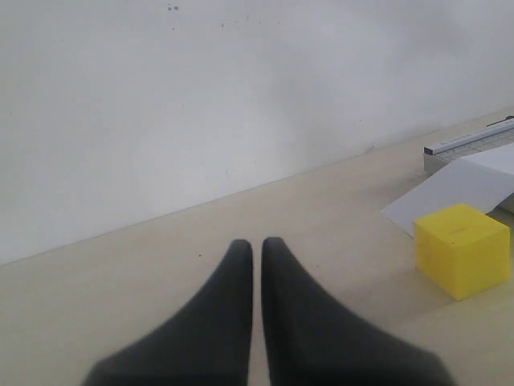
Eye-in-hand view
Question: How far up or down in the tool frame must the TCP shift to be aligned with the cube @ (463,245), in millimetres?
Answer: Shift 111 millimetres down.

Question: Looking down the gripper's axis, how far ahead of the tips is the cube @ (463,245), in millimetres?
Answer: That'd be 199 millimetres.

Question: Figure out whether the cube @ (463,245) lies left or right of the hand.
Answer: Going by the photo, right.

